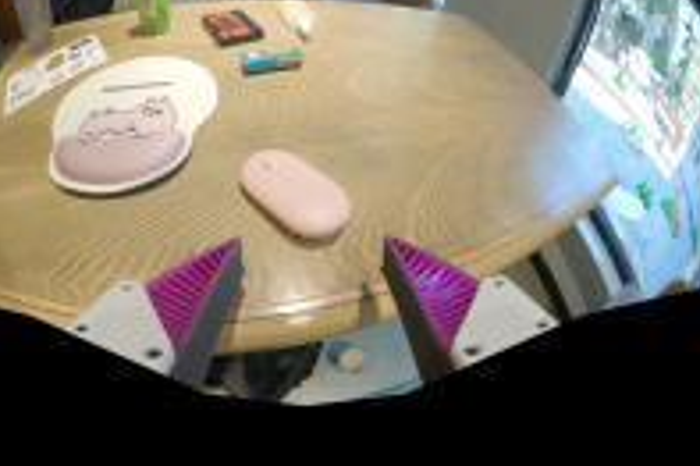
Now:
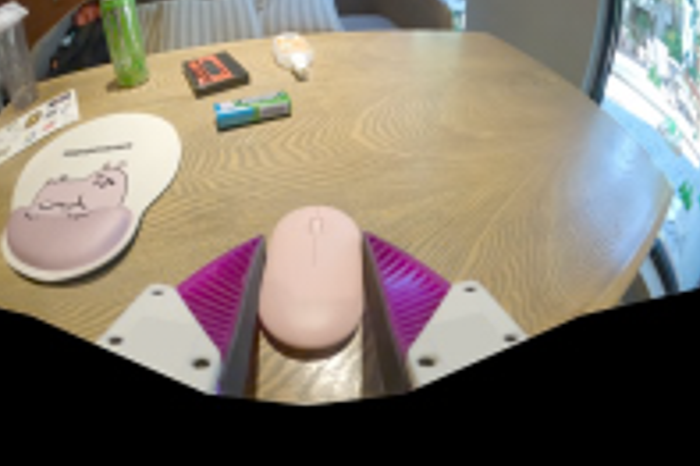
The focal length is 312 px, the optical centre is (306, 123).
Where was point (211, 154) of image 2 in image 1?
[242, 92]
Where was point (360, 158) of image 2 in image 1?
[355, 103]
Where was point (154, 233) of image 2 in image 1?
[206, 148]
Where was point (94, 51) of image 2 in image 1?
[90, 0]
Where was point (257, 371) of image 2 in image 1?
[296, 239]
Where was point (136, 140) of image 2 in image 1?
[174, 79]
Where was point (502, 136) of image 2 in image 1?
[461, 101]
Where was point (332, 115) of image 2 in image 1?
[332, 70]
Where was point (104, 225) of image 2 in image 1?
[165, 143]
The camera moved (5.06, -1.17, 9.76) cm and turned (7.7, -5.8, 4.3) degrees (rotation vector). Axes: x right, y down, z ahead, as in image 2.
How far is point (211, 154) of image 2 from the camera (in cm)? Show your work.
Same point in image 1: (242, 92)
Lens distortion: small
Without the rotation = (242, 92) rotated by (-7.7, 5.8, -4.3) degrees = (274, 138)
Shift in x = 274 - 211 = 63 px
Pixels from centre = 274 - 306 = -32 px
Depth = (focal length * move right - pixels from centre * move ahead) / shift = (312 * 5.06 - (-32) * 9.76) / 63 = (1578.72 - (-312.32)) / 63 = 1891.04 / 63 = 30.0 cm
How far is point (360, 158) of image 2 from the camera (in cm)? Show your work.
Same point in image 1: (355, 103)
Lens distortion: small
Without the rotation = (355, 103) rotated by (-7.7, 5.8, -4.3) degrees = (388, 140)
Shift in x = 388 - 360 = 28 px
Pixels from centre = 388 - 306 = 82 px
Depth = (focal length * move right - pixels from centre * move ahead) / shift = (312 * 5.06 - 82 * 9.76) / 28 = (1578.72 - 800.32) / 28 = 778.4 / 28 = 27.8 cm
